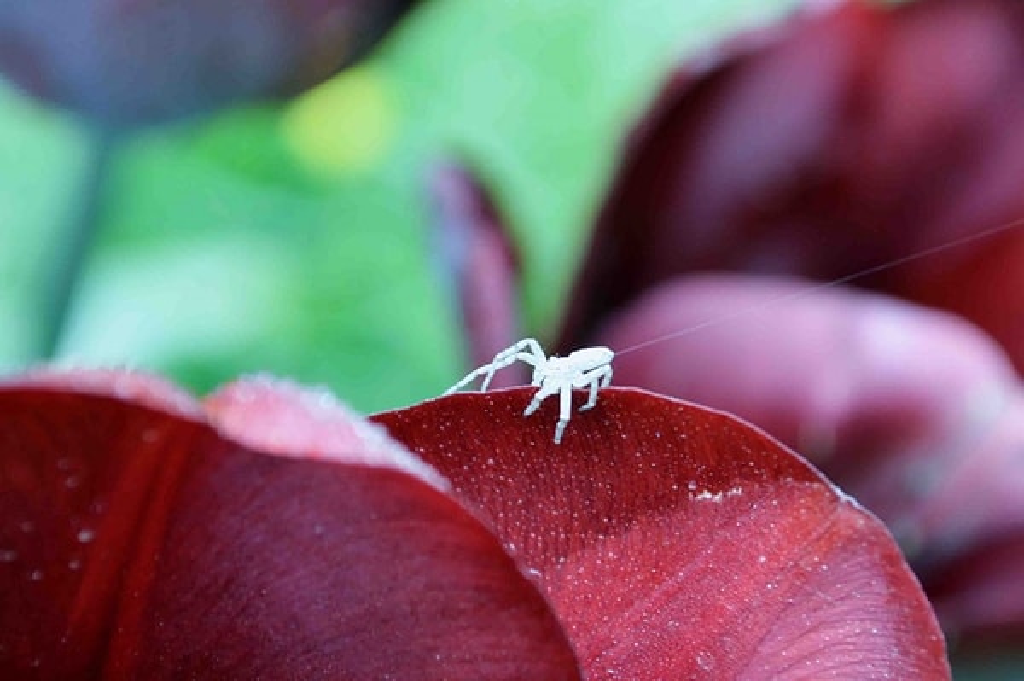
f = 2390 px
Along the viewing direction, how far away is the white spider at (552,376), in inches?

6 in

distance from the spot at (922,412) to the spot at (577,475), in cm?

6 cm

